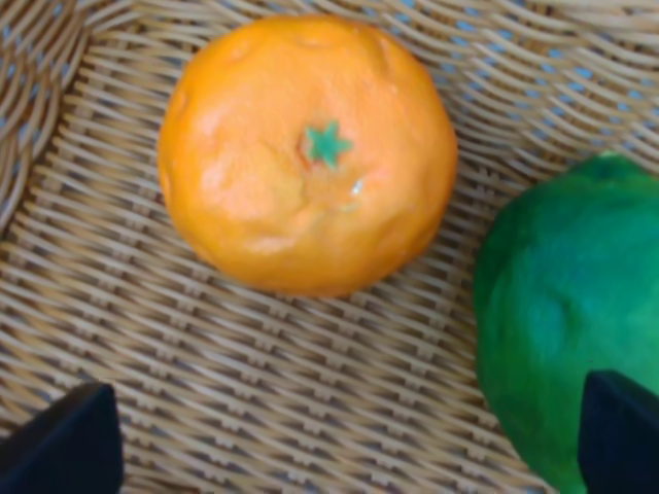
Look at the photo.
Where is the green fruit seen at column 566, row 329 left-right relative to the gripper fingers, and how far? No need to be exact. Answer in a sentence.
Measured sideways from the fingers, the position of the green fruit seen at column 566, row 329 is 5 centimetres right.
